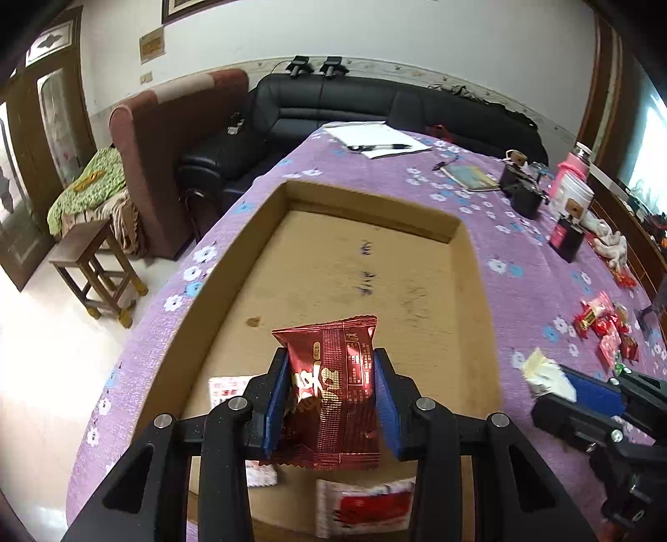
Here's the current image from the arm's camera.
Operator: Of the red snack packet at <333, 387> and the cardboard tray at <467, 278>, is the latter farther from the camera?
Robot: yes
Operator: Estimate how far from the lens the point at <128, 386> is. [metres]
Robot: approximately 0.140 m
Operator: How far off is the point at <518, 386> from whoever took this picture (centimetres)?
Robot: approximately 16.3 cm
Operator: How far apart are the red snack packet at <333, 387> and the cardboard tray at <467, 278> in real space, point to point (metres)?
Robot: approximately 0.175 m
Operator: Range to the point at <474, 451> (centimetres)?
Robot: approximately 6.0 cm
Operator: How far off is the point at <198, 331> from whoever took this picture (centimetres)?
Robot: approximately 16.1 cm
